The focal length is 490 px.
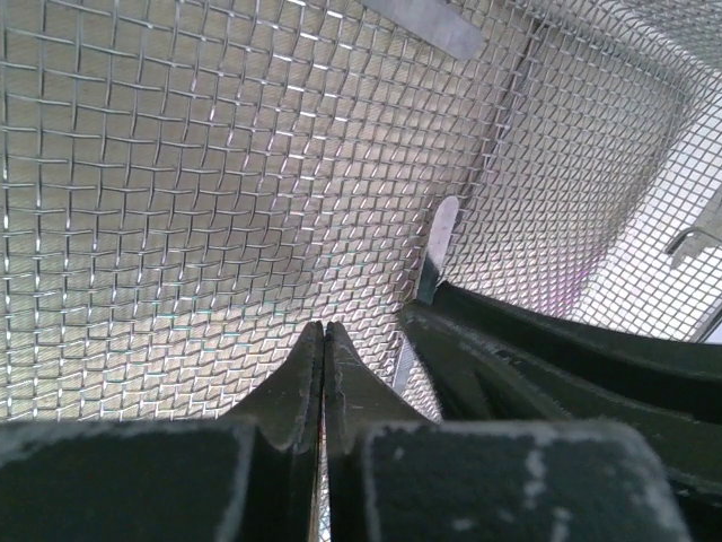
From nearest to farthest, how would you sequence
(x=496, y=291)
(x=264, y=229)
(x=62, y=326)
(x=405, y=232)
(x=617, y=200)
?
(x=62, y=326), (x=264, y=229), (x=405, y=232), (x=496, y=291), (x=617, y=200)

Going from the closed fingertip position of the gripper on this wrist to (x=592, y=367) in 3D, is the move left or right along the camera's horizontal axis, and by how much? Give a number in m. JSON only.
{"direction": "right", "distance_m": 0.077}

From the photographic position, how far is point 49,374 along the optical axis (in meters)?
0.11

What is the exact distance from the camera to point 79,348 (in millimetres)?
113

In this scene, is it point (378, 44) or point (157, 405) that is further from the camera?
point (157, 405)

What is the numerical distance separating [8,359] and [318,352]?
0.230ft

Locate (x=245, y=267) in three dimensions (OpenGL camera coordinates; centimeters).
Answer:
(-3.2, 0.1, -13.2)

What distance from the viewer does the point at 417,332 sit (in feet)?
0.58

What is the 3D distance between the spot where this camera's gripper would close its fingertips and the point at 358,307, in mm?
30

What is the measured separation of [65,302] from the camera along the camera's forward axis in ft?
0.34

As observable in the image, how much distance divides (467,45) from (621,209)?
19.1cm

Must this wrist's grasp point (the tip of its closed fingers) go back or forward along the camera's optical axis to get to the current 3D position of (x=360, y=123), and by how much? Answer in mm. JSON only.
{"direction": "back", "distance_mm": 20}

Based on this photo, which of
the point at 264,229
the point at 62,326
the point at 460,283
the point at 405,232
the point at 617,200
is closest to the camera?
the point at 62,326

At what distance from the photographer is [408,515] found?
3.0 centimetres

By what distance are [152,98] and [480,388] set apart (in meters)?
0.12

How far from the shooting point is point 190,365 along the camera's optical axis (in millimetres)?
140

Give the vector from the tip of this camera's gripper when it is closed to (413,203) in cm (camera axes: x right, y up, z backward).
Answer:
(2.9, 4.1, -1.3)

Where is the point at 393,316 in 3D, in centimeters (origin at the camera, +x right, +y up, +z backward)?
(1.2, -1.8, -19.5)

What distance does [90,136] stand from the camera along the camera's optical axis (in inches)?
3.50

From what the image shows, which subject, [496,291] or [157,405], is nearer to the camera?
[157,405]

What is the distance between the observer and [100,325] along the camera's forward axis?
11.3cm

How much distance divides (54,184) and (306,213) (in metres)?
0.06

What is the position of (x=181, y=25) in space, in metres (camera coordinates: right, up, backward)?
(-0.034, 0.046, -0.088)

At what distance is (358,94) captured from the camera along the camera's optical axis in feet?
0.40

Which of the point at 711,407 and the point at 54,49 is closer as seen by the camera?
the point at 54,49

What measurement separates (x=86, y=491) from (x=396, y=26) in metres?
0.12

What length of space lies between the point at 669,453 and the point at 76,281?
13.4 cm
